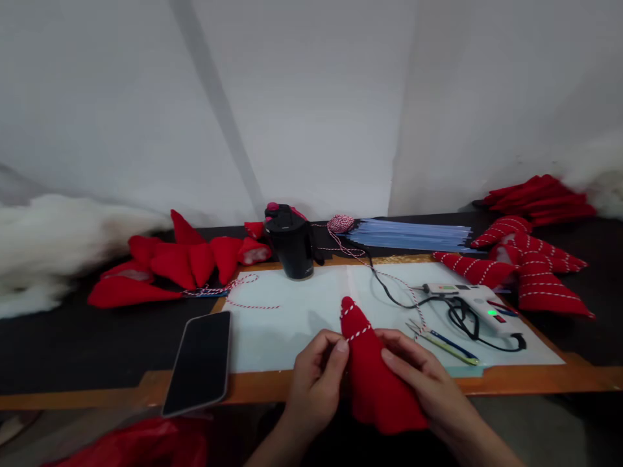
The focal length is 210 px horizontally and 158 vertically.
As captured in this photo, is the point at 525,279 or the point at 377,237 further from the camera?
the point at 377,237

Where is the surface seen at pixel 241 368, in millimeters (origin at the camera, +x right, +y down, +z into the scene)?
(-104, 268, 311)

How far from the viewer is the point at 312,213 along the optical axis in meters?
0.732

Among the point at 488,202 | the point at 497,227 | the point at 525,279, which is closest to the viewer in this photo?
the point at 525,279

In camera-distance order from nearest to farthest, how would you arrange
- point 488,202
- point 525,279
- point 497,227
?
1. point 525,279
2. point 497,227
3. point 488,202

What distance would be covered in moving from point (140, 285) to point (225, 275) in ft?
0.591

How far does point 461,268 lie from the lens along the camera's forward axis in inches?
16.69

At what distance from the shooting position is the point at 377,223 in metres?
0.669

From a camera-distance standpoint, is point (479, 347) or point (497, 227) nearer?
point (479, 347)

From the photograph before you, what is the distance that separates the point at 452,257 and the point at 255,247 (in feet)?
1.552

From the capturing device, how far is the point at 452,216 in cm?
90.8

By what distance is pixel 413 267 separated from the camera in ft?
1.527

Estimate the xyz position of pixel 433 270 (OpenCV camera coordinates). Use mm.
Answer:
(272, 111, 444)

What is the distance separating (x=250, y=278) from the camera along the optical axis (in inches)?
19.49

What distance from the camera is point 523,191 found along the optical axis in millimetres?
604

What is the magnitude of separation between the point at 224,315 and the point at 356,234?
0.427 meters

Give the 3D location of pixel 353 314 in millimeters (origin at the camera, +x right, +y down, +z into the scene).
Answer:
(52, 133, 250)

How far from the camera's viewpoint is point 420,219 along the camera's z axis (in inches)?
36.15

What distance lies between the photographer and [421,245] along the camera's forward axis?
0.543m

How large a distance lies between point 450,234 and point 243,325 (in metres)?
0.596

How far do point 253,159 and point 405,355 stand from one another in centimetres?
67.0

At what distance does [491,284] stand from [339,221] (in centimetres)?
40.0
